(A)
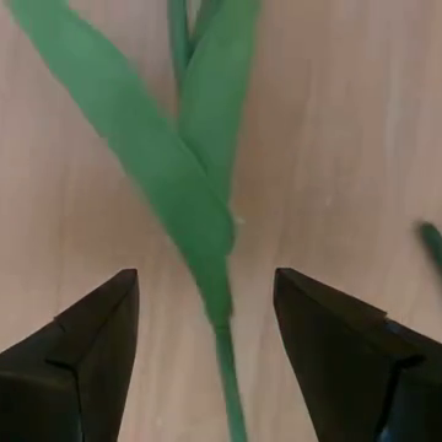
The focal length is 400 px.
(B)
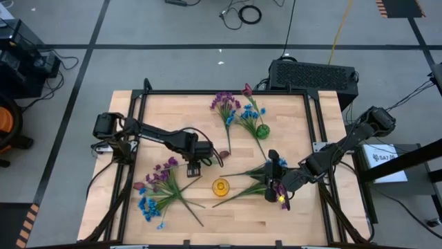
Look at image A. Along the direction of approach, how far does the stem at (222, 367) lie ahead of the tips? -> Approx. 0.7 cm
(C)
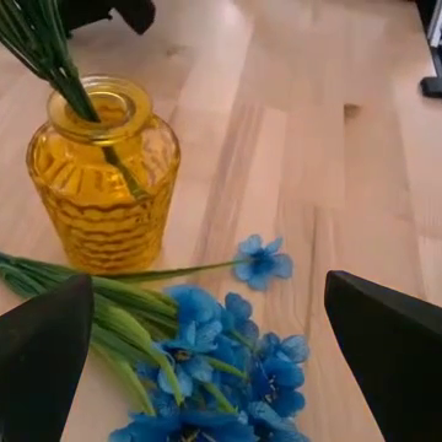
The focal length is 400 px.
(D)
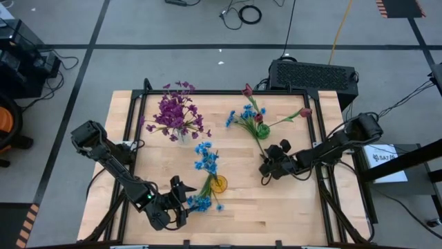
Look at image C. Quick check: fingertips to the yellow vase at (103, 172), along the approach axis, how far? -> Approx. 7.7 cm
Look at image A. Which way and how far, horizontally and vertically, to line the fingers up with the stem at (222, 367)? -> Right 0.7 cm, then down 3.1 cm
